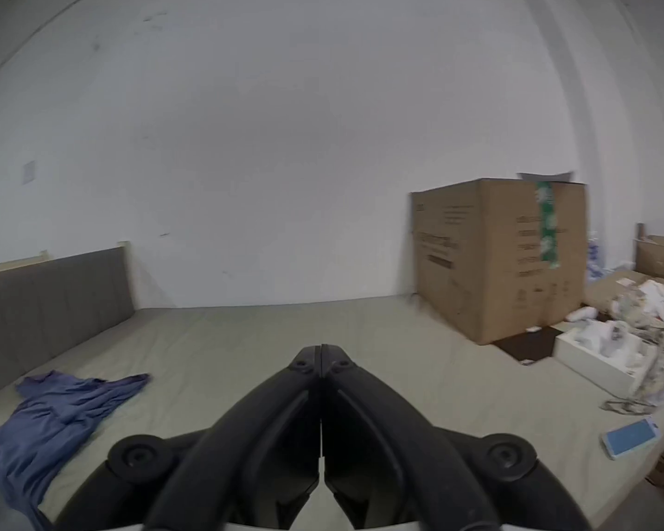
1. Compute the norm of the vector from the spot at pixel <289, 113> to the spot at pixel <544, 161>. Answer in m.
My estimate is 1.611 m.
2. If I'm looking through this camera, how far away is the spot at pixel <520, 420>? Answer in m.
0.387 m from the camera.
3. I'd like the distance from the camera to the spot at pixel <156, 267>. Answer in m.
1.200 m.
